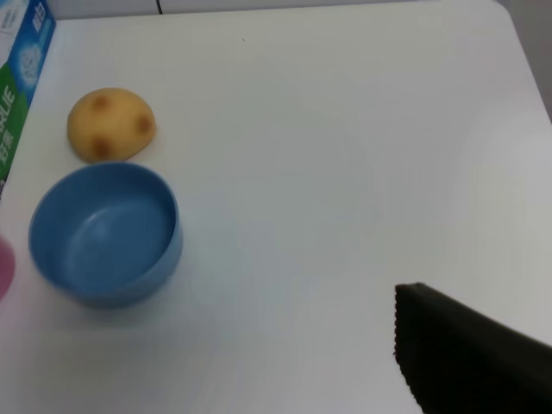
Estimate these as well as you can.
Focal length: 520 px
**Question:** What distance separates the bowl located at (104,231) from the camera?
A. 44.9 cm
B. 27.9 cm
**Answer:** A. 44.9 cm

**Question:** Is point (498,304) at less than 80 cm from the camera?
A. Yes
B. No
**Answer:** A. Yes

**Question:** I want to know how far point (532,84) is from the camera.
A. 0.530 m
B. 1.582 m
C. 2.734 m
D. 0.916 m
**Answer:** A. 0.530 m

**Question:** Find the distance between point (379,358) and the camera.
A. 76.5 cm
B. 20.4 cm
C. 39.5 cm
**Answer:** C. 39.5 cm

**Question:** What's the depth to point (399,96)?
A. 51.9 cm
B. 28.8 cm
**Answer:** A. 51.9 cm

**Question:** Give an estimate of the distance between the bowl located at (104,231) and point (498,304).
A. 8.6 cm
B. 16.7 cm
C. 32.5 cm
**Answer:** C. 32.5 cm

